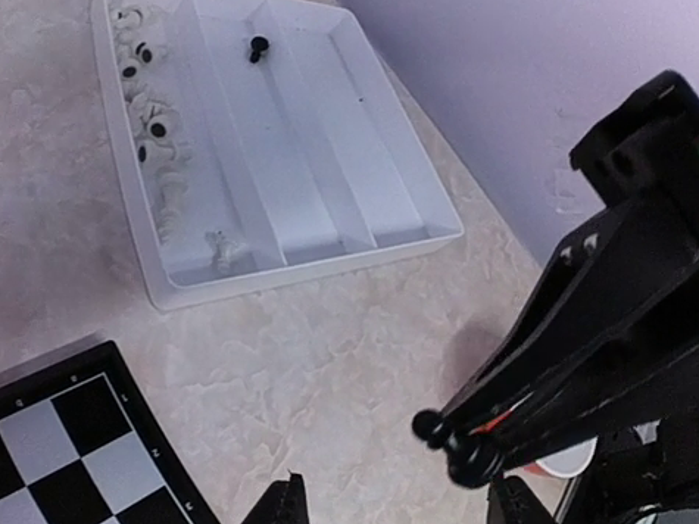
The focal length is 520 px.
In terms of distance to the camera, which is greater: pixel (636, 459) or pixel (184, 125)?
pixel (636, 459)

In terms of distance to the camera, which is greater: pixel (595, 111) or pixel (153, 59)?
pixel (595, 111)

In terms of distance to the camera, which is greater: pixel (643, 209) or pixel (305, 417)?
pixel (305, 417)

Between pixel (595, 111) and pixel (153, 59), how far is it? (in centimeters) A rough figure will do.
~45 cm

